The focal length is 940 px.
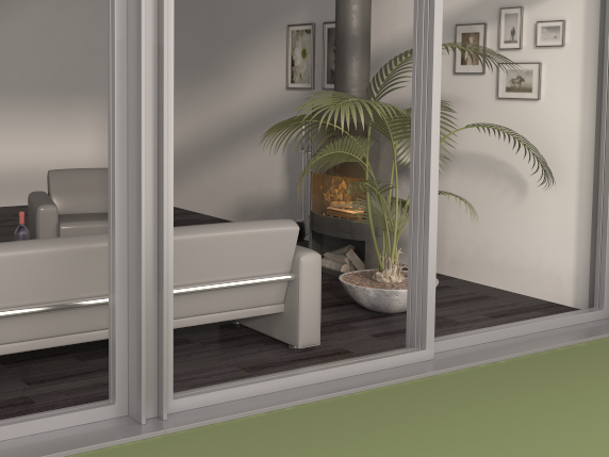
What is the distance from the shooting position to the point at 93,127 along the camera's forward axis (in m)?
10.8

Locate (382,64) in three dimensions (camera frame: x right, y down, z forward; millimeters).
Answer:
(621, -1303, 7464)

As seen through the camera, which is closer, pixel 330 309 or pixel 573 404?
pixel 573 404

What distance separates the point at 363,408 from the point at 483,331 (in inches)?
49.8

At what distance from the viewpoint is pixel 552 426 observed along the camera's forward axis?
4.08 m

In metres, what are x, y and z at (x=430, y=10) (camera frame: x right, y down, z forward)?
(0.62, -1.08, 4.63)

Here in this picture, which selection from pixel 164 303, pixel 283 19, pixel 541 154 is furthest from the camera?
pixel 283 19

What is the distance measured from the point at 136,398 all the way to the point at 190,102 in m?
6.48

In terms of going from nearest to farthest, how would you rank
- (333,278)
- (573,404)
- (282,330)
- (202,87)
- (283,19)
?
(573,404)
(282,330)
(333,278)
(283,19)
(202,87)

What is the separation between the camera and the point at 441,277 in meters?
7.02

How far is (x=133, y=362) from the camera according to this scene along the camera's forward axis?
12.9 feet

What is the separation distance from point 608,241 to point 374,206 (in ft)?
4.60

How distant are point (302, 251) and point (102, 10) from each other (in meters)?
6.66

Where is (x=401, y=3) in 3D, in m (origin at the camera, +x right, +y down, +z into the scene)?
(0.75, -1.73, 7.22)

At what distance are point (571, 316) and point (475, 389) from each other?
1362 mm

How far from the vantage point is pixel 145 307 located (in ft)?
12.6

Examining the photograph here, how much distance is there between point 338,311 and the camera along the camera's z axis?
5939mm

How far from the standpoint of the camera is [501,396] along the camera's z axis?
4.44 meters

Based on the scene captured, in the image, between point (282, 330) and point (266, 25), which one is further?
point (266, 25)

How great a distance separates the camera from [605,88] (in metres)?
5.65

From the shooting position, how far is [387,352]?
5.03 m

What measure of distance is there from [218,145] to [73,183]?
259 cm

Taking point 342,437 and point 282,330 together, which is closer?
point 342,437
